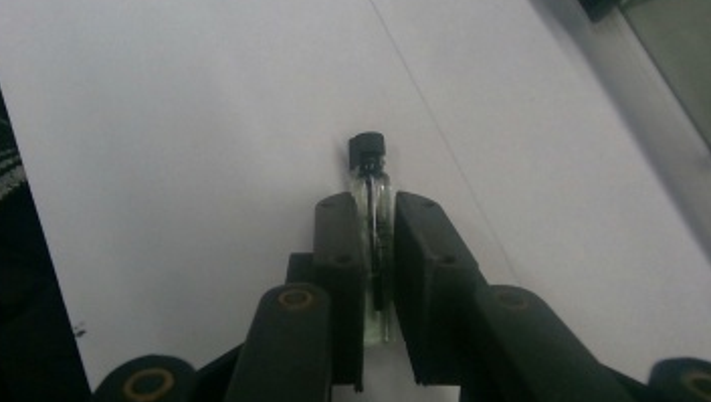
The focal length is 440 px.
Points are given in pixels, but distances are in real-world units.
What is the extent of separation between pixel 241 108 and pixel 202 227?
3.4 cm

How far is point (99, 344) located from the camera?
10.6 centimetres

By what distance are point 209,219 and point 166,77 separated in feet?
0.14

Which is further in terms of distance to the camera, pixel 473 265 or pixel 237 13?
pixel 237 13

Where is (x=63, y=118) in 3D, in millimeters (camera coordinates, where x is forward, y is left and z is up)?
(118, 82, 23)

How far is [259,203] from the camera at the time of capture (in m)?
0.11

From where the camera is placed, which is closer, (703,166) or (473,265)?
(473,265)

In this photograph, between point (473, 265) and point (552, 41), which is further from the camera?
point (552, 41)

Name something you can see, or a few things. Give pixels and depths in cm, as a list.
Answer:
- small black-capped vial (370, 207): 9.5 cm

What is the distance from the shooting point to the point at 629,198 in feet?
0.38

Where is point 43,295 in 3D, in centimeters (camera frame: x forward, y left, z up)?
(14.0, 10.5, -3.2)

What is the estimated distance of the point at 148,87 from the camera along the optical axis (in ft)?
0.39

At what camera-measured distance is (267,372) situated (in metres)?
0.06

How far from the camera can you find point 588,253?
0.11m

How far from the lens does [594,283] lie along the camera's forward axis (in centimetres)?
11.0

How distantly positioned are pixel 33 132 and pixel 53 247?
0.03 meters

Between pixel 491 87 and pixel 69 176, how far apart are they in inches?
4.60

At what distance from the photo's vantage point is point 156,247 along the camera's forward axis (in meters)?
0.11
